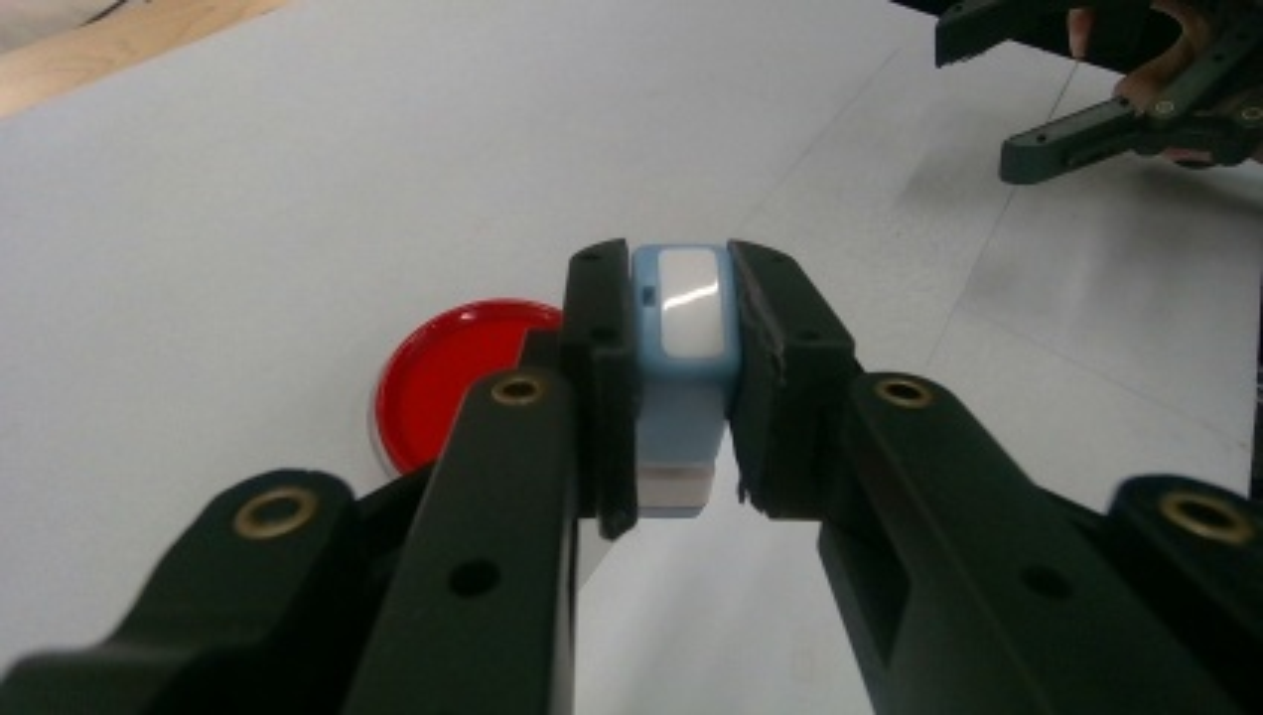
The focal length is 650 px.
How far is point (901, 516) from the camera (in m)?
0.064
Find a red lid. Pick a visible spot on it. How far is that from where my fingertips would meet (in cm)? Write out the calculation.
Where the fingertips would meet: at (660, 329), depth ≈ 10.8 cm
Red lid: at (466, 347), depth ≈ 21.3 cm
Forward = object depth - fingertip depth = 21.3 - 10.8 = 10.5 cm
Right of the fingertips ≈ -5.9 cm
Down from the fingertips ≈ 0.1 cm
Straight-line distance = sqrt(forward^2 + right^2 + down^2) = sqrt(10.5^2 + (-5.9)^2 + 0.1^2) = 12.0 cm
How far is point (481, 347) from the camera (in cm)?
21.4
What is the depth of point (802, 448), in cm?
8.7
